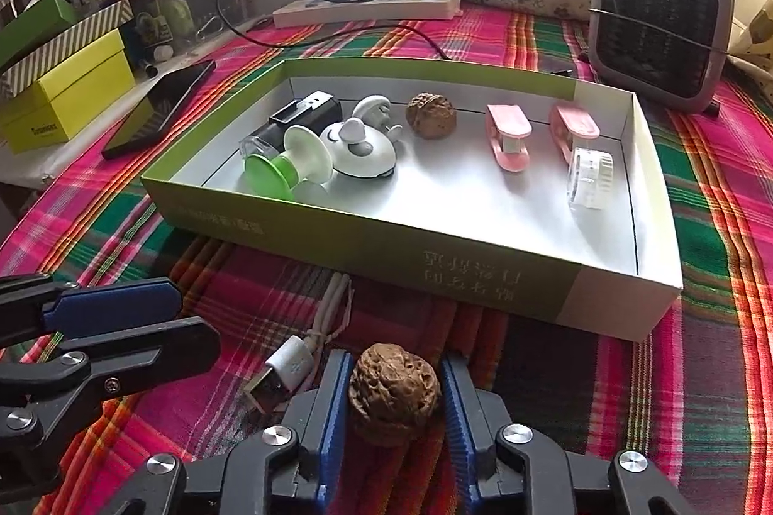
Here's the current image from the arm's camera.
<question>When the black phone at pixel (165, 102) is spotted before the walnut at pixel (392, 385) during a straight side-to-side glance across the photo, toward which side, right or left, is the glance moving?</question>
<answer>right</answer>
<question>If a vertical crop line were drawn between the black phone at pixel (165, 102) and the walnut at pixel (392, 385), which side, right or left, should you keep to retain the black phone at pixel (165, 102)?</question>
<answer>left</answer>
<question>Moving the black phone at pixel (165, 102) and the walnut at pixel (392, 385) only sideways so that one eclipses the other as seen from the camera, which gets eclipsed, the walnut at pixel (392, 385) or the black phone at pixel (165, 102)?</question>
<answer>the black phone</answer>
